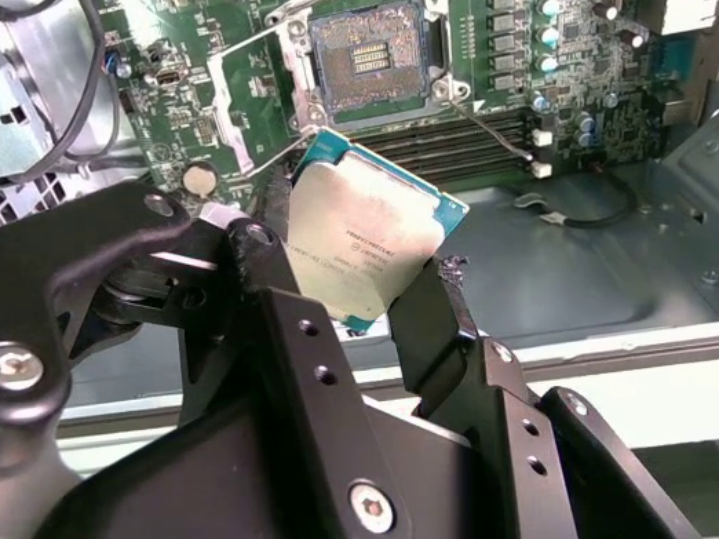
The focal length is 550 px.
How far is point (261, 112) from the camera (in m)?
0.31
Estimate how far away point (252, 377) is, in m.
0.09
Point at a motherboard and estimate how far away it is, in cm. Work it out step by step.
Location: (248, 47)
Opposite edges: (115, 75), (688, 75)
Apparent size = 688 - 115 = 573 px
Actual size ≈ 30.7 cm
Distance from the camera = focal length · actual size / apparent size = 550 · 30.7 / 573 = 29.5 cm
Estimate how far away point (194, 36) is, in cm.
28.9
